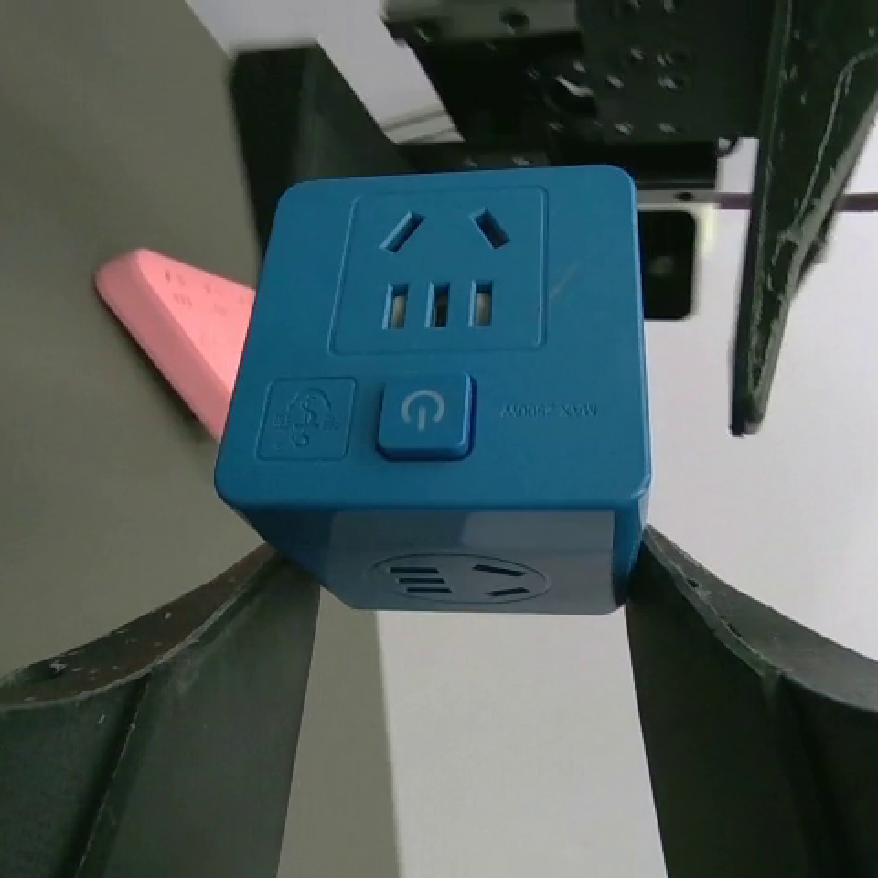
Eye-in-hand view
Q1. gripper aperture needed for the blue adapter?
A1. 2.2 inches

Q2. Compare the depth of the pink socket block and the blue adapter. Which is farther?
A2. the pink socket block

